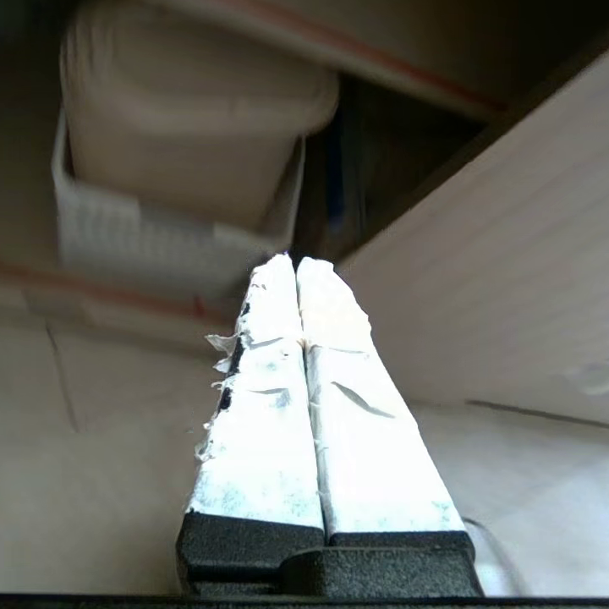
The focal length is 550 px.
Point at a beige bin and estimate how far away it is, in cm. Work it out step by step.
Pixel: (193, 104)
Endpoints: (61, 73), (291, 153)
Size in pixels = sqrt((291 - 61)^2 + (153 - 73)^2) = 244 px
Actual size: about 22.3 cm
Depth = focal length * actual size / size in pixels = 550 * 22.3 / 244 = 50.3 cm
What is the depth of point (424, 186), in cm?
38.6
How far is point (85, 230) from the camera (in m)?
0.593
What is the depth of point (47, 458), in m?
0.681
